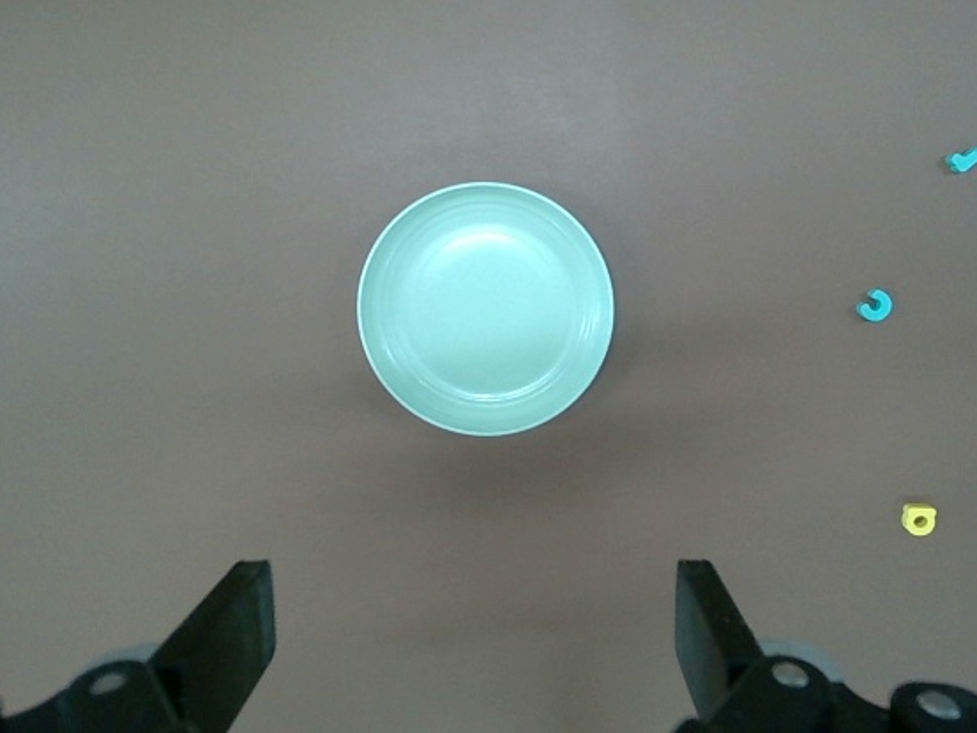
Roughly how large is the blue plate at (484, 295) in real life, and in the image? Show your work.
Physical size: about 19.7 cm
Opposite edges: (357, 309), (612, 309)
Apparent size = 612 - 357 = 255 px
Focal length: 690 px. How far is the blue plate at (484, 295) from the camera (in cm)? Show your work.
Depth = focal length * physical size / apparent size = 690 * 19.7 / 255 = 53.3 cm
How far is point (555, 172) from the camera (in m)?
0.538
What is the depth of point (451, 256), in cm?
54.1
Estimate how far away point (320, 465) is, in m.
0.573
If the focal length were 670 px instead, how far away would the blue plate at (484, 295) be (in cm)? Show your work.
Depth = focal length * physical size / apparent size = 670 * 19.7 / 255 = 51.8 cm
